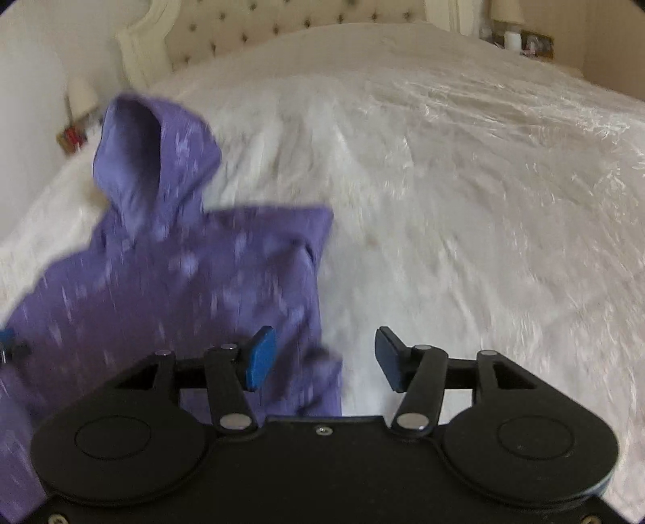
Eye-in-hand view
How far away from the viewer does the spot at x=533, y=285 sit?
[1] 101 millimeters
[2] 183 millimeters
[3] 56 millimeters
2

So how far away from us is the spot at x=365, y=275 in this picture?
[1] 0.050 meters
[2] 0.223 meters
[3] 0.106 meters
2

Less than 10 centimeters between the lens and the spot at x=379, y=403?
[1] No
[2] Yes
1

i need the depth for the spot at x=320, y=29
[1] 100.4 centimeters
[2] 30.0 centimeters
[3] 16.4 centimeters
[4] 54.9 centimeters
1

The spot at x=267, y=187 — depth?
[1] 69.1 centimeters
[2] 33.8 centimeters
2

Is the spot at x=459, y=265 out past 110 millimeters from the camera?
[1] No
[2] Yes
2

